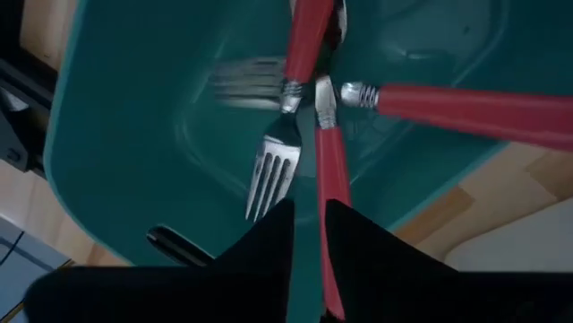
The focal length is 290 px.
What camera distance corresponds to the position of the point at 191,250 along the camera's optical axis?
161 mm

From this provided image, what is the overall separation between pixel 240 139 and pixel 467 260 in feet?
0.544

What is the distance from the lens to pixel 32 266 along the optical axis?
1725 mm

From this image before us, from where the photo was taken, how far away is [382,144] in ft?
0.554

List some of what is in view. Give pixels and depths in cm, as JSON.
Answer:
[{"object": "red-handled utensil", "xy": [331, 170], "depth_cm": 14.0}]

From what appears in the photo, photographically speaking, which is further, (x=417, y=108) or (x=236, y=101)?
(x=236, y=101)

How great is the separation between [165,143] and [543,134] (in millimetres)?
180

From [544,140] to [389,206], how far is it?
6.7 cm

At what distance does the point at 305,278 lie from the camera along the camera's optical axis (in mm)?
169

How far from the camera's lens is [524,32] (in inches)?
4.82

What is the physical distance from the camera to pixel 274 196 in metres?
0.191

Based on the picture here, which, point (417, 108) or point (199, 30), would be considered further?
point (199, 30)

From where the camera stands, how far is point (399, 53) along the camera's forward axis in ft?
0.473

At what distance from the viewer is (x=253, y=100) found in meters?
0.170

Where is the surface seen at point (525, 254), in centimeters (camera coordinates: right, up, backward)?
(14.4, -5.5, -17.4)

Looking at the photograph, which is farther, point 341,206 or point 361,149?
point 361,149

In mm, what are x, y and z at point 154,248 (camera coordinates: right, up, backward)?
(-70, -44, -150)

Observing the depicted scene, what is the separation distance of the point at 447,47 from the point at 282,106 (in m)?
0.086
